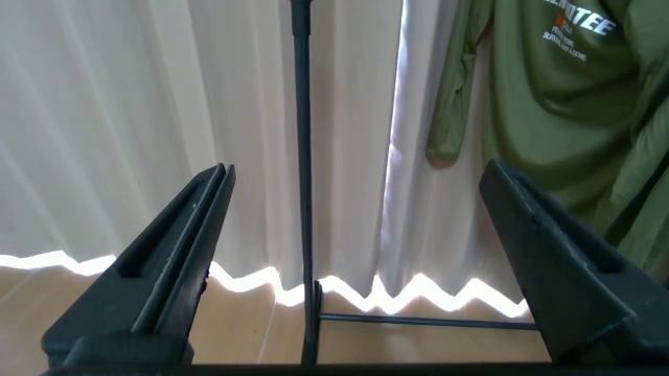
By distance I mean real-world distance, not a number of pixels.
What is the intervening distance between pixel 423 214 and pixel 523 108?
14.17 inches

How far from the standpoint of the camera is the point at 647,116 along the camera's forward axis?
0.395 m

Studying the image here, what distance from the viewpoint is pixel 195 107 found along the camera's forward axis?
75.8cm

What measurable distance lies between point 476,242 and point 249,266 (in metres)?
0.659

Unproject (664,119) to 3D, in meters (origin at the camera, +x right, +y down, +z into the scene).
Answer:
(0.367, -0.077, 0.371)

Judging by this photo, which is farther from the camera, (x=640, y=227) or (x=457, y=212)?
(x=457, y=212)

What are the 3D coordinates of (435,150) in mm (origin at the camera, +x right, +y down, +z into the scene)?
(232, -86, 758)

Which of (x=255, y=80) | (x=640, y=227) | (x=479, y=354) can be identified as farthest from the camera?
(x=479, y=354)

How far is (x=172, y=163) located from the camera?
33.09 inches

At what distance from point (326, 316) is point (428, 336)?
28.5 cm

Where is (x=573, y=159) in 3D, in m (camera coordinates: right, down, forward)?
(0.380, -0.048, 0.528)

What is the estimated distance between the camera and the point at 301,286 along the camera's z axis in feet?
3.381

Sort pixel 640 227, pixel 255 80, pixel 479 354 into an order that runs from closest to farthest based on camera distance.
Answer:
pixel 640 227 → pixel 255 80 → pixel 479 354

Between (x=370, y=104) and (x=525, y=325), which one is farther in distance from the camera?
(x=525, y=325)

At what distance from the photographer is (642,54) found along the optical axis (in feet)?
1.219

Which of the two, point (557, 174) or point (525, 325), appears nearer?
point (557, 174)

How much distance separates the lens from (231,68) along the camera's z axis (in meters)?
0.696

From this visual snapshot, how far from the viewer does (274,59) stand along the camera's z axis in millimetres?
683

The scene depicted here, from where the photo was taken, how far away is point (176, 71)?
716 millimetres

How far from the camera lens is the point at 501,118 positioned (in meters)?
0.602

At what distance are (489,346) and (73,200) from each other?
121.5cm

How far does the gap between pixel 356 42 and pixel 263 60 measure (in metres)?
0.189

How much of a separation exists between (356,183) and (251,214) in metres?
0.298
